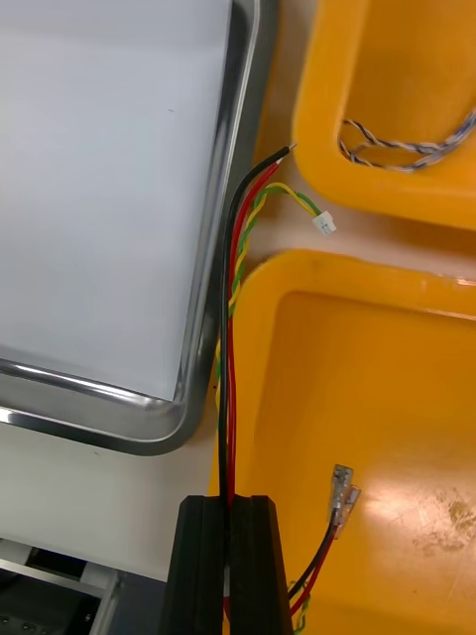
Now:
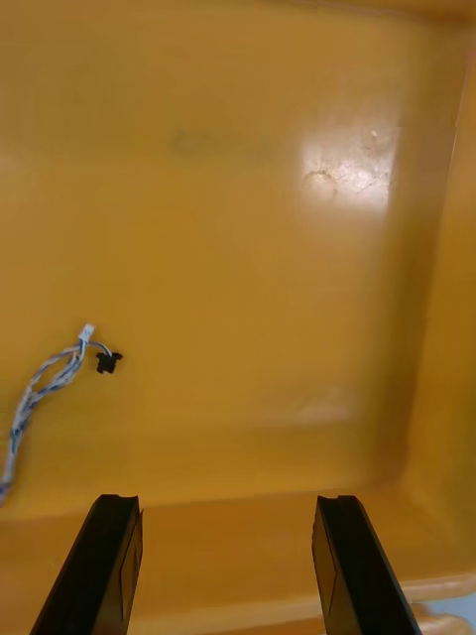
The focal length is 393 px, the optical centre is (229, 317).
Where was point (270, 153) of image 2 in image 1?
out of view
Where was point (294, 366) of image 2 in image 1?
out of view
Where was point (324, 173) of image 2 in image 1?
out of view
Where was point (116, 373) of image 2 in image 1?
out of view
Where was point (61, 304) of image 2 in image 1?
out of view
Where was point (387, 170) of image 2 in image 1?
out of view
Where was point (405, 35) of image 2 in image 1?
out of view
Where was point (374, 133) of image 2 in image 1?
out of view
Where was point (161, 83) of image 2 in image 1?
out of view
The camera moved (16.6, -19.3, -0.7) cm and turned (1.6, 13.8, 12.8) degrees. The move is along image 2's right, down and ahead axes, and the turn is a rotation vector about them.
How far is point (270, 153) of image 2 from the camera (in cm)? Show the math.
In image 1: out of view, so can't triangulate
Estimated depth ≈ 19.4 cm
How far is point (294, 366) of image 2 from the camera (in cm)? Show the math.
In image 1: out of view, so can't triangulate
Estimated depth ≈ 22.6 cm
